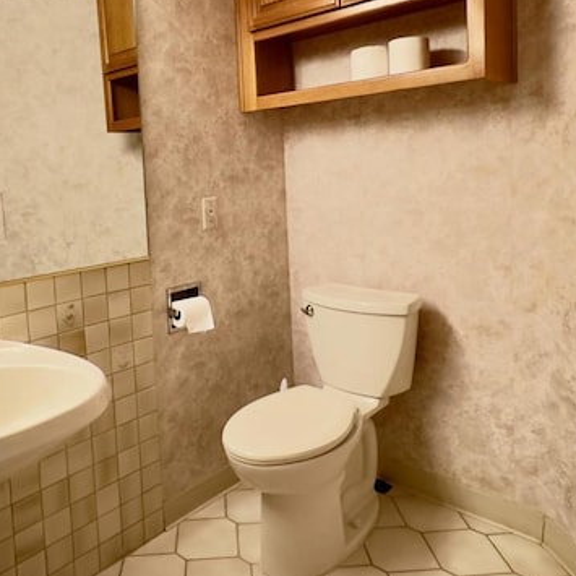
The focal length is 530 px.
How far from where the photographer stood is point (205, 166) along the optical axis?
5.87 feet

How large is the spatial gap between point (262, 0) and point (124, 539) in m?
1.83

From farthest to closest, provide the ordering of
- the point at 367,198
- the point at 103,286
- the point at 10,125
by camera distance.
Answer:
1. the point at 367,198
2. the point at 103,286
3. the point at 10,125

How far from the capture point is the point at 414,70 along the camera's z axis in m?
1.50

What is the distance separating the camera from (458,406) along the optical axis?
6.33 ft

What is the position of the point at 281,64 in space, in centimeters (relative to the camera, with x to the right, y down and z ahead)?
(-3, -87, 193)

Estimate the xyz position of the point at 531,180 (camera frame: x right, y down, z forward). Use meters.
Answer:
(0.70, -0.32, 1.59)

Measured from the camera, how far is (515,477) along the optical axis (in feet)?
6.10

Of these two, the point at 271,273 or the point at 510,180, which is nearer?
the point at 510,180

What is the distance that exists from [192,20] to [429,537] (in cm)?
186

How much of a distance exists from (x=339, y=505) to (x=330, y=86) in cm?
129

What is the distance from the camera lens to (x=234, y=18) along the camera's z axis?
179 centimetres

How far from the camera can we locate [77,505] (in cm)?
159

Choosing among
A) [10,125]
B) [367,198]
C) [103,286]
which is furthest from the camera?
[367,198]

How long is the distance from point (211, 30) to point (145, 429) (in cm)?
137

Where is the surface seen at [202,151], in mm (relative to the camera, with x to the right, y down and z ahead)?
(-304, -482, 1768)

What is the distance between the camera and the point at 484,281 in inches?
69.4

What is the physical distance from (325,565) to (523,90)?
151cm

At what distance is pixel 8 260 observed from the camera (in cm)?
131

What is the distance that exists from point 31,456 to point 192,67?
1304 mm

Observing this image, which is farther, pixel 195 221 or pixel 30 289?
pixel 195 221

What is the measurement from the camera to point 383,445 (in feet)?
7.08

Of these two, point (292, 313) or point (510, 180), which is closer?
point (510, 180)
